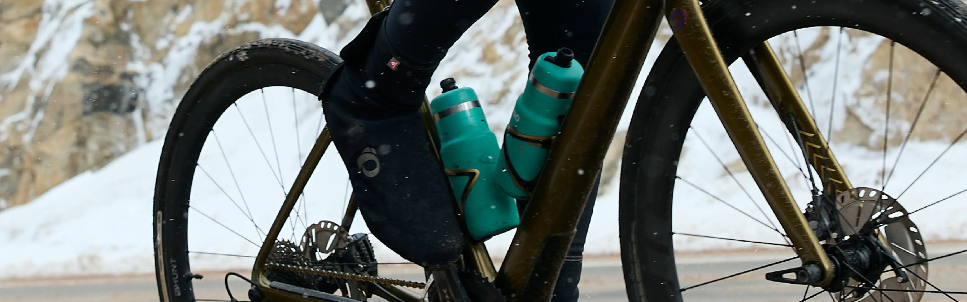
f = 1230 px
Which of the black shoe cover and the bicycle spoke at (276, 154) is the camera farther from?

The bicycle spoke.

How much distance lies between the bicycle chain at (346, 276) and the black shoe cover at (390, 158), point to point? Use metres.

0.30 m.

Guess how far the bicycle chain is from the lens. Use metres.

1.91 m.

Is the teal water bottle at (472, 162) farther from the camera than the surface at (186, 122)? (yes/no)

No.

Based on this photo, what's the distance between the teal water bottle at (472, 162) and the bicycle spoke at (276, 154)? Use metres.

0.43 m.

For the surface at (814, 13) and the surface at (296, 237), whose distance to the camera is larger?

The surface at (296, 237).

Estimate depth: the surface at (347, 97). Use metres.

1.70 m.

